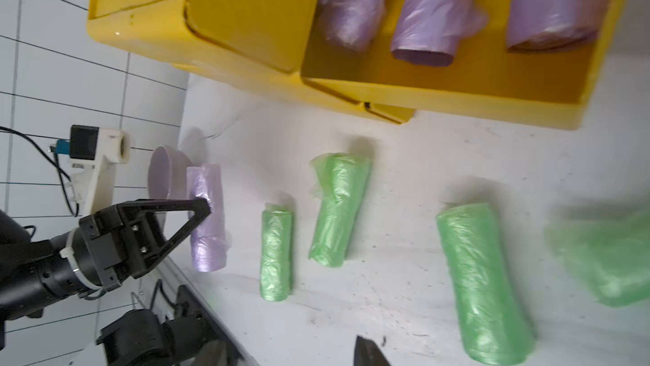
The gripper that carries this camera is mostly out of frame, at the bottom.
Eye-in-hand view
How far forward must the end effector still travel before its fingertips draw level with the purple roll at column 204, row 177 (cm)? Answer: Approximately 22.8 centimeters.
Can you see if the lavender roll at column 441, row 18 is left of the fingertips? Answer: No.
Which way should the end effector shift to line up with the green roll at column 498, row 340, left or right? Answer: Right.
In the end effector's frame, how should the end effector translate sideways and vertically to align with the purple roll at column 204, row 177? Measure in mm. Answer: Left by 92 millimeters, down by 48 millimeters.
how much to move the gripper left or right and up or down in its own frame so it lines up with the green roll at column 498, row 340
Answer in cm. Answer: Right by 14.0 centimeters, down by 8.9 centimeters.
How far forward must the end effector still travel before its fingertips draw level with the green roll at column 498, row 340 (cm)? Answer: Approximately 7.7 centimeters.
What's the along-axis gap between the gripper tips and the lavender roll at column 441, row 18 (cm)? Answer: Approximately 12.5 centimeters.
